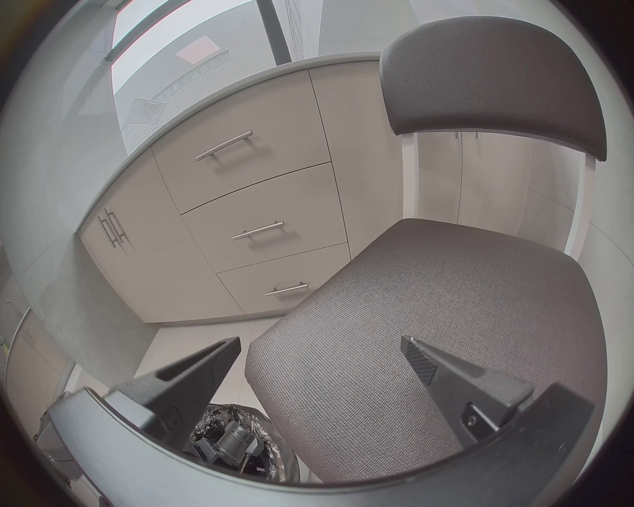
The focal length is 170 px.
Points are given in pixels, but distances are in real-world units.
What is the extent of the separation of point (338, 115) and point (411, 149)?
0.18 metres

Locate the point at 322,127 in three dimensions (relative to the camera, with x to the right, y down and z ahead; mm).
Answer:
(11, -279, 325)

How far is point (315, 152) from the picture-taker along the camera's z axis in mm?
356

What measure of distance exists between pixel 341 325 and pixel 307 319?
0.04m

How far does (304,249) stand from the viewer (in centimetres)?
49.8

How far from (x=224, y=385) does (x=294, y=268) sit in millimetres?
542

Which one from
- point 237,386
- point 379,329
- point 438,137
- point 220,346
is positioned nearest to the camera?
point 220,346

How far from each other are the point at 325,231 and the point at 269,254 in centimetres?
18.1

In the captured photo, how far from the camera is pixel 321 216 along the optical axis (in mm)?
444

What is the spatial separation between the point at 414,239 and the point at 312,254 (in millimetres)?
319

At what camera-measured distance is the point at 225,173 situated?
1.200 ft

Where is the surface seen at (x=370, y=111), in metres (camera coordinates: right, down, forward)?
(0.121, -0.319, 0.305)

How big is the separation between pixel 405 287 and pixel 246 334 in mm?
756

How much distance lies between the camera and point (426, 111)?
191mm

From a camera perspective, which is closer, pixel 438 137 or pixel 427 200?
pixel 438 137

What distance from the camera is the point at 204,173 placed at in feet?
1.18

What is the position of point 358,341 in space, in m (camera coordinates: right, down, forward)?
(0.034, 0.072, 0.128)

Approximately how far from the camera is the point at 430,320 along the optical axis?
123 millimetres

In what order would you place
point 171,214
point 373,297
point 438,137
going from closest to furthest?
point 373,297 < point 438,137 < point 171,214

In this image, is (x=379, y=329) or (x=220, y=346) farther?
(x=379, y=329)

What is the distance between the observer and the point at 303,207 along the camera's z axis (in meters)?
0.43

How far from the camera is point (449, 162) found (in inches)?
14.10

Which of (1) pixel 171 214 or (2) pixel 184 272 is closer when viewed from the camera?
(1) pixel 171 214
